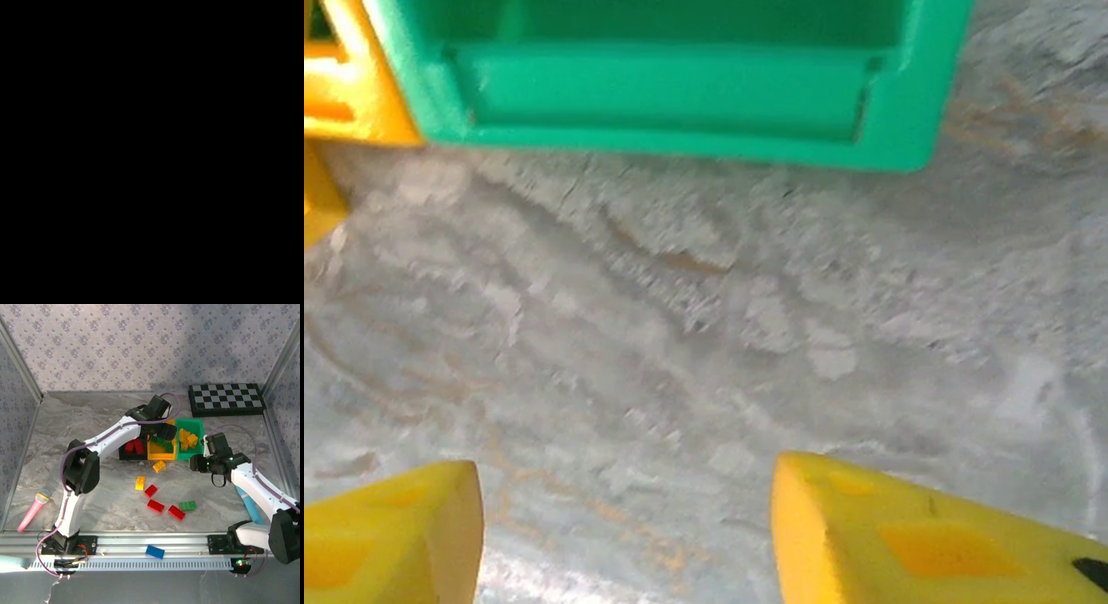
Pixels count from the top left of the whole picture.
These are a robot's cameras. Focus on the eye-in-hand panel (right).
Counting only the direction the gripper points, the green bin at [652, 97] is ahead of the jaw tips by 0.08 m.
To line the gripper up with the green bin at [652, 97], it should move 0.01 m to the right and 0.03 m up.
